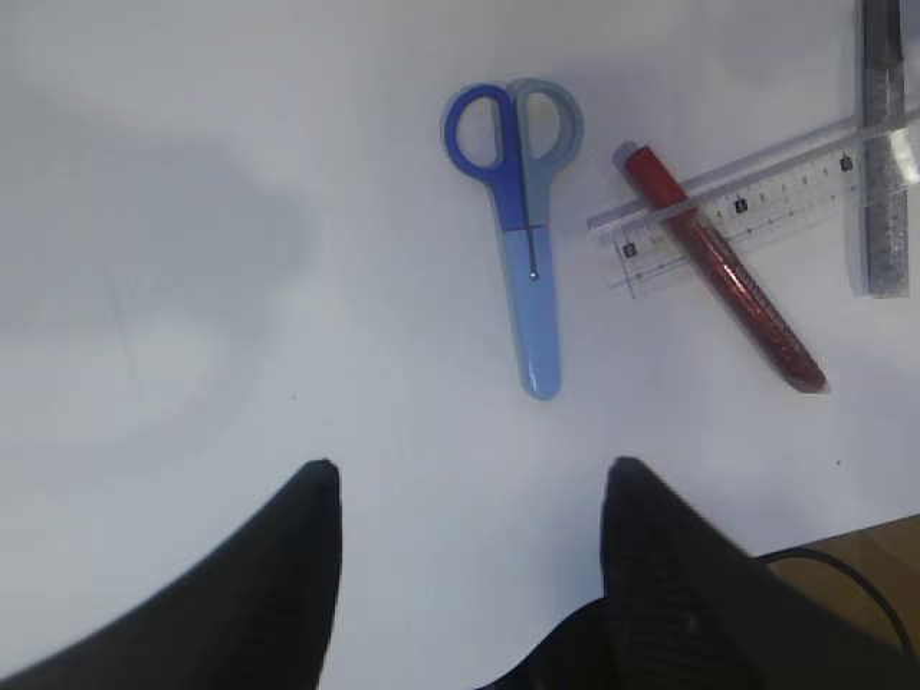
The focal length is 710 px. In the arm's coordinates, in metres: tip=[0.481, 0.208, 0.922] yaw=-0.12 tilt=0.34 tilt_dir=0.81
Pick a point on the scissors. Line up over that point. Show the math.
Scissors: at (519, 178)
Spot straight below the gripper: (384, 367)
Offset right in the image ≈ 0.051 m
Offset up in the image ≈ 0.072 m
Image right, in the arm's axes = (cos(yaw), sin(yaw)) = (cos(-0.12), sin(-0.12)) = (0.993, -0.120)
Image up, in the arm's axes = (-sin(yaw), cos(yaw)) = (0.120, 0.993)
Move = offset right × image right + offset up × image up = 0.051 × (0.993, -0.120) + 0.072 × (0.120, 0.993) = (0.059, 0.065) m
Goal = tip + move = (0.481, 0.208) + (0.059, 0.065) = (0.540, 0.273) m
Length of the move = √(0.059² + 0.065²) = 0.088 m
Already lined up (within 0.02 m)? 0.088 ≥ 0.02, so no
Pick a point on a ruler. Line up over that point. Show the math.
Ruler: at (784, 190)
Spot straight below the gripper: (384, 367)
Offset right in the image ≈ 0.161 m
Offset up in the image ≈ 0.070 m
Image right, in the arm's axes = (cos(yaw), sin(yaw)) = (cos(-0.12), sin(-0.12)) = (0.993, -0.120)
Image up, in the arm's axes = (-sin(yaw), cos(yaw)) = (0.120, 0.993)
Move = offset right × image right + offset up × image up = 0.161 × (0.993, -0.120) + 0.070 × (0.120, 0.993) = (0.168, 0.050) m
Goal = tip + move = (0.481, 0.208) + (0.168, 0.050) = (0.649, 0.258) m
Length of the move = √(0.168² + 0.050²) = 0.175 m
Already lined up (within 0.02 m)? 0.175 ≥ 0.02, so no
